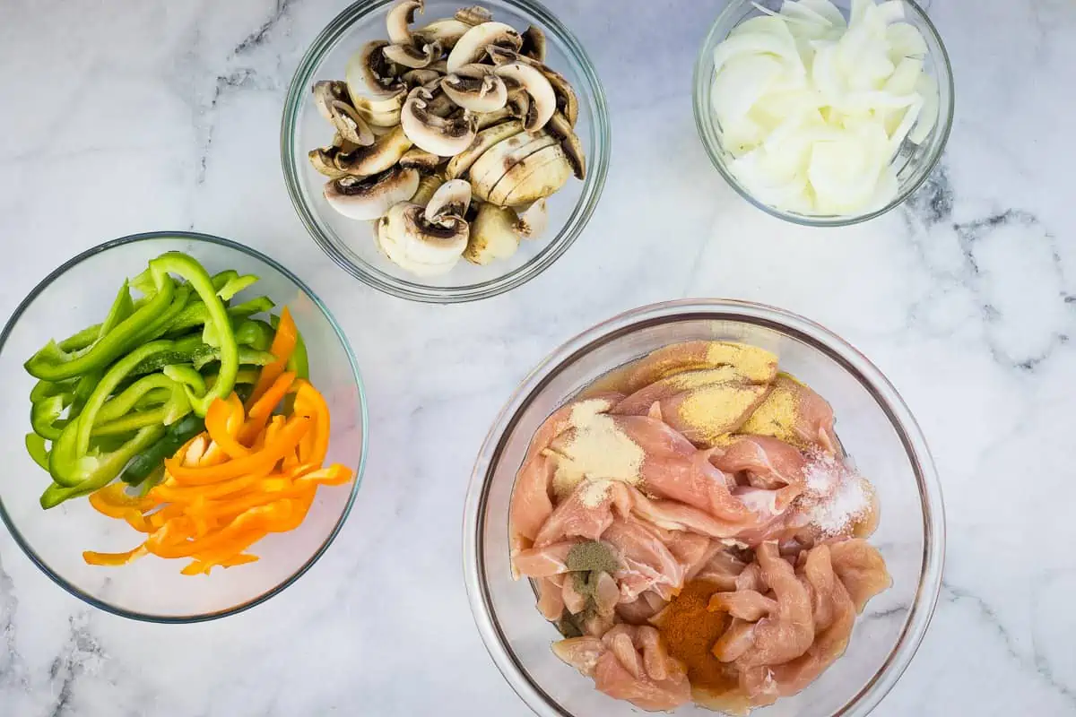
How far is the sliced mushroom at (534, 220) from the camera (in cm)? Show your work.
Edge pixels: (534, 201), (534, 237)
Real size ≈ 1.9 cm
Size in the image = 237 − 201 = 36 px
Focal length ≈ 1450 px
Distance from the camera = focal length × real size ÷ size in the image = 1450 × 1.9 ÷ 36 = 76.5 cm
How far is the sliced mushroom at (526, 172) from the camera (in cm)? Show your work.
Edge pixels: (488, 200), (565, 155)
Real size ≈ 4.6 cm
Size in the image = √((565 − 488)² + (200 − 155)²) = 89 px
Distance from the camera = focal length × real size ÷ size in the image = 1450 × 4.6 ÷ 89 = 74.9 cm
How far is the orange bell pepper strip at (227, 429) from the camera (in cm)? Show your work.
Edge pixels: (233, 393), (233, 459)
Real size ≈ 3.4 cm
Size in the image = 459 − 393 = 66 px
Distance from the camera = focal length × real size ÷ size in the image = 1450 × 3.4 ÷ 66 = 74.7 cm
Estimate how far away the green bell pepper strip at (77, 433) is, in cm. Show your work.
Edge pixels: (167, 341), (59, 484)
Real size ≈ 9.3 cm
Size in the image = √((167 − 59)² + (484 − 341)²) = 179 px
Distance from the camera = focal length × real size ÷ size in the image = 1450 × 9.3 ÷ 179 = 75.3 cm
